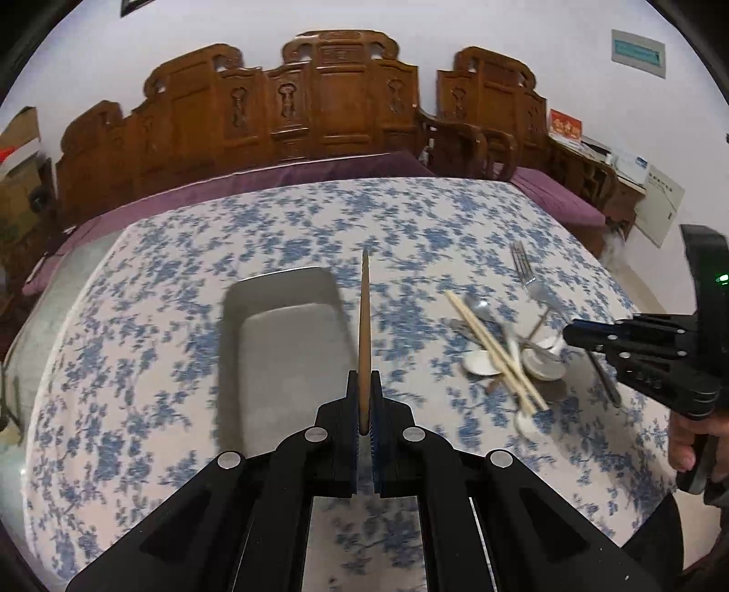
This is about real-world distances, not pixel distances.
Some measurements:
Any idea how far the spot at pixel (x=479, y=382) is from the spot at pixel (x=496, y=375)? 2.3 centimetres
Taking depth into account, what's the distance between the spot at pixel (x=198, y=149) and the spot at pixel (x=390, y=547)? 144.6 centimetres
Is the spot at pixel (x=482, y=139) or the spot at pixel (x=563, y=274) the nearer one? The spot at pixel (x=563, y=274)
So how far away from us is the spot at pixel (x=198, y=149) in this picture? 96.2 centimetres
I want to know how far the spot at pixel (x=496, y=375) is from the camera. 26.8 centimetres
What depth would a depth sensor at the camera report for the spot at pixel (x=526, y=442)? 21.4 centimetres
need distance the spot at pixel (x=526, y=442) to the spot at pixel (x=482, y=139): 79.7 centimetres
